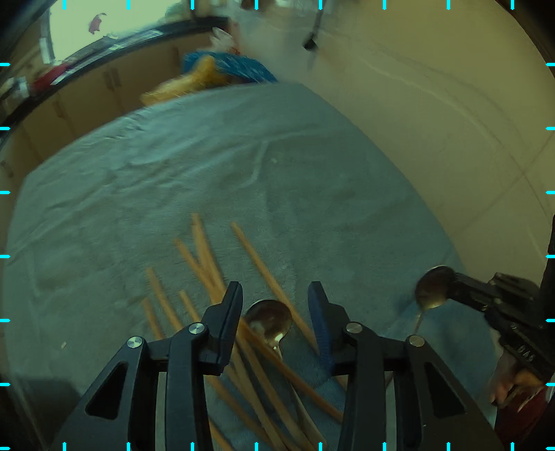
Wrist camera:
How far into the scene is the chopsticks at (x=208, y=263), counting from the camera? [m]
Approx. 0.187 meters.
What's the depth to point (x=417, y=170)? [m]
Approx. 0.352 meters.
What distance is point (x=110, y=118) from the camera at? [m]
Approx. 0.875 meters.
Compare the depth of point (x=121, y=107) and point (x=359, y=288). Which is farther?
Point (x=121, y=107).
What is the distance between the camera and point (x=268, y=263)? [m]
Approx. 0.196 meters.
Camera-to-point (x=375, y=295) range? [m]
Approx. 0.191 meters.
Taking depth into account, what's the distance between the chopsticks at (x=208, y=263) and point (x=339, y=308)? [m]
Approx. 0.132 meters.
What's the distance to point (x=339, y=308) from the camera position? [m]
Approx. 0.093 meters.
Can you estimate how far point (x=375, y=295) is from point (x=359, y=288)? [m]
Approx. 0.021 meters.
